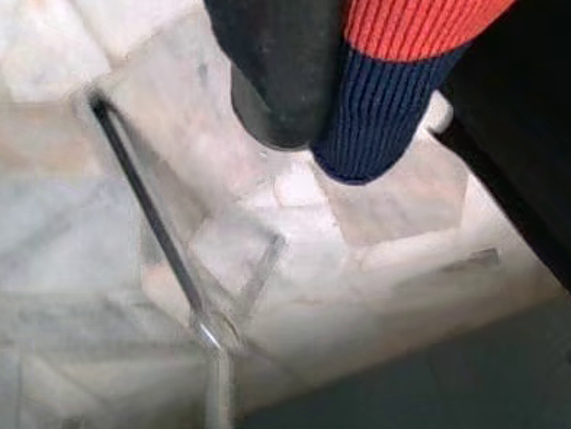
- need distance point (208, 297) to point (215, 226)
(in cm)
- Looks like 31.4 cm.
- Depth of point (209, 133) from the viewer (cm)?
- The camera is 94.0 cm from point (209, 133).
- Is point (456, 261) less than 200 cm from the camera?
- Yes
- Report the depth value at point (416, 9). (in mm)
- Somewhere near 61 mm.
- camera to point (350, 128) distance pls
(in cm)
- 7.9 cm, roughly.
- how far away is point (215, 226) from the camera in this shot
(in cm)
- About 108.2 cm from the camera.
